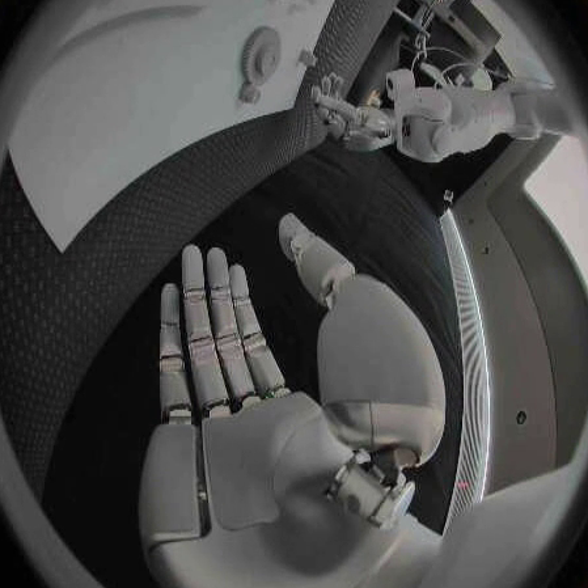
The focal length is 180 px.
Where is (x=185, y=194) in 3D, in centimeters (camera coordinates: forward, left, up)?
(18.5, 13.6, 10.0)

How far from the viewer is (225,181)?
0.248m

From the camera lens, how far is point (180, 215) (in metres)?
0.195

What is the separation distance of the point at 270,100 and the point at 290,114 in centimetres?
9.9

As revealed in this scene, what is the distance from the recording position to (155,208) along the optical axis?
151mm

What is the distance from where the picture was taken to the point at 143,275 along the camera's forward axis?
177mm

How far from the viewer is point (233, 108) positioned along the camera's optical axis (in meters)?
0.161

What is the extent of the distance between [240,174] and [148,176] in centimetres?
17.4

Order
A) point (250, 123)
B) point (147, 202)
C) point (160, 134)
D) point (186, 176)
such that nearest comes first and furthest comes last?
point (160, 134) → point (147, 202) → point (186, 176) → point (250, 123)

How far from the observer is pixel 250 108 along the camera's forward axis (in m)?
0.185

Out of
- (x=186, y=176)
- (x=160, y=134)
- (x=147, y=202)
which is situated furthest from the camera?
(x=186, y=176)

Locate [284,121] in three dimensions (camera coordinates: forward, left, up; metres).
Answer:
(0.284, 0.017, 0.271)

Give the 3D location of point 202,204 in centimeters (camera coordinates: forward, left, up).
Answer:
(22.8, 13.4, 10.5)

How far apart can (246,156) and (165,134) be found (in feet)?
0.548

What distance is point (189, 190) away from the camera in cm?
18.7

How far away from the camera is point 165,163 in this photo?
0.435 feet

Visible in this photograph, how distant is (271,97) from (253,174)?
0.420 ft

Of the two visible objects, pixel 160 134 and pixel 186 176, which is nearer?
pixel 160 134

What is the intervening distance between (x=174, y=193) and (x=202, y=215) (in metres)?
0.073

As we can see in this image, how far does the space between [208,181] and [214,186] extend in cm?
1.7

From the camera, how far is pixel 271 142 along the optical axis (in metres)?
0.297

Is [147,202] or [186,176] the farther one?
[186,176]
